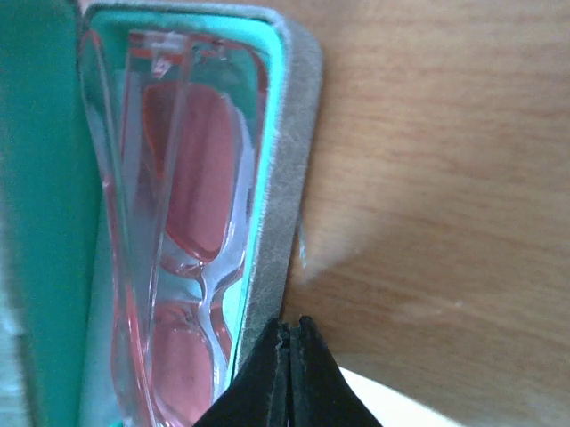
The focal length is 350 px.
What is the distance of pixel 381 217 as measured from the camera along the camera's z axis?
0.252 ft

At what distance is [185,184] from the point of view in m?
0.094

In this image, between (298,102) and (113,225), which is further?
(113,225)

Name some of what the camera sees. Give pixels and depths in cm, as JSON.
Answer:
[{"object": "lid", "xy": [36, 178], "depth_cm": 9.0}, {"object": "sunglasses", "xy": [191, 178], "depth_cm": 9.3}]

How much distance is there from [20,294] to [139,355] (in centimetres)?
4.1

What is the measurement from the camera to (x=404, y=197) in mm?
73

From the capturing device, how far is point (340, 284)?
8.7 centimetres

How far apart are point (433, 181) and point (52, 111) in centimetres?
9.7

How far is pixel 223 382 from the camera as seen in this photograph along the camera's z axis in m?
0.100

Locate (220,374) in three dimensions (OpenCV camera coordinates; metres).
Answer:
(-0.019, 0.047, 0.101)

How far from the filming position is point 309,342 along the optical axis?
7.6 centimetres

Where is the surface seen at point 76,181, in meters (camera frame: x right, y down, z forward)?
(-0.062, -0.009, 0.103)

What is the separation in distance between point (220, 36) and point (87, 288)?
3.65 inches

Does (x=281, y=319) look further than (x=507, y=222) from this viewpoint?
Yes

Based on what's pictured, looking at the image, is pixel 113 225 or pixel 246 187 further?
pixel 113 225

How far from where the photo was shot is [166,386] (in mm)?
112

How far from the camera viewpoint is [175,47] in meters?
0.086

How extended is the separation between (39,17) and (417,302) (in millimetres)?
112
